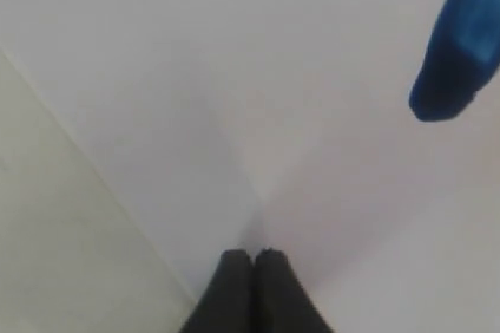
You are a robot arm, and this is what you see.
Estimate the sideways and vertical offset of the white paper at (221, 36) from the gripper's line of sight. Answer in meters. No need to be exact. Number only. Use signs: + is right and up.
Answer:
[-0.01, +0.05]
